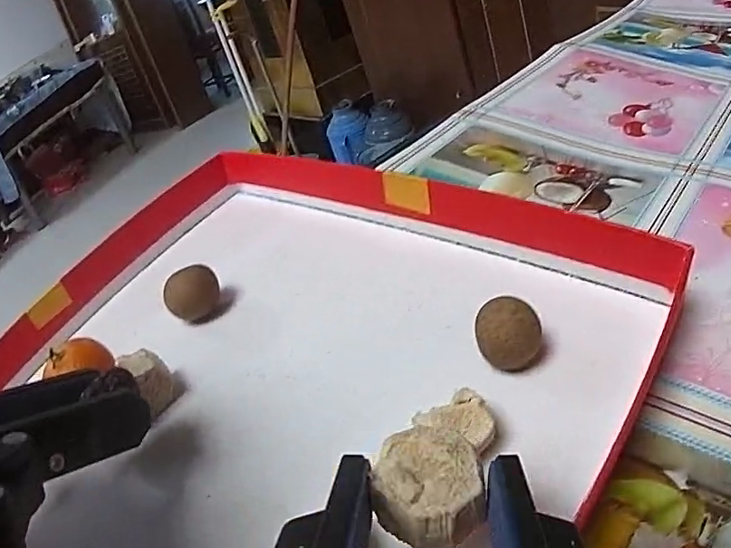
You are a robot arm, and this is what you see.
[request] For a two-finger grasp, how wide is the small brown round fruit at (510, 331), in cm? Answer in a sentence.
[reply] Measured across, the small brown round fruit at (510, 331) comes to 2.1 cm.
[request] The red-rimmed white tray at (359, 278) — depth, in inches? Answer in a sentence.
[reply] The red-rimmed white tray at (359, 278) lies at roughly 9.1 in from the camera.
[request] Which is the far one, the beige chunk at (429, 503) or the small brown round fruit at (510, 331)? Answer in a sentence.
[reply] As for the beige chunk at (429, 503) and the small brown round fruit at (510, 331), the farther away is the small brown round fruit.
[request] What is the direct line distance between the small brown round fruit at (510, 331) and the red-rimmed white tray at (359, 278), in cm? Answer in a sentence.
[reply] The small brown round fruit at (510, 331) and the red-rimmed white tray at (359, 278) are 8.3 cm apart.
